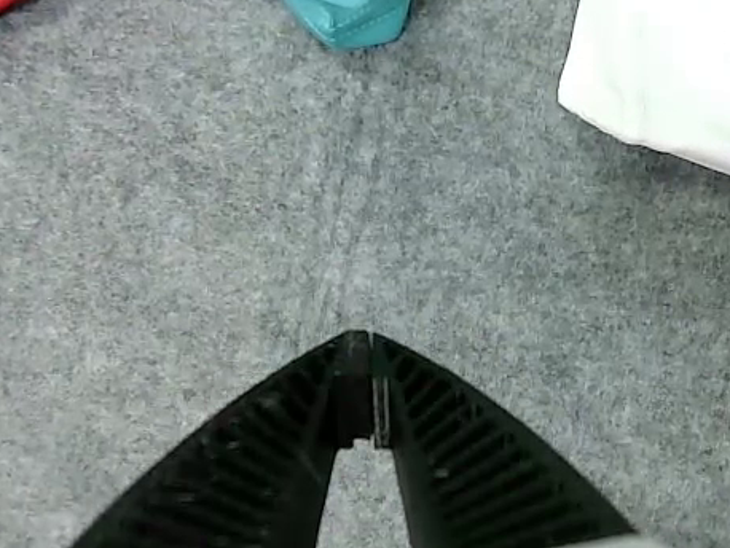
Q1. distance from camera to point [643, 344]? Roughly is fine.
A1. 218 mm

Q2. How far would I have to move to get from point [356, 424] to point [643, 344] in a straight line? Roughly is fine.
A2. 127 mm

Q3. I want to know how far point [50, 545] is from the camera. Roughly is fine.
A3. 252 mm

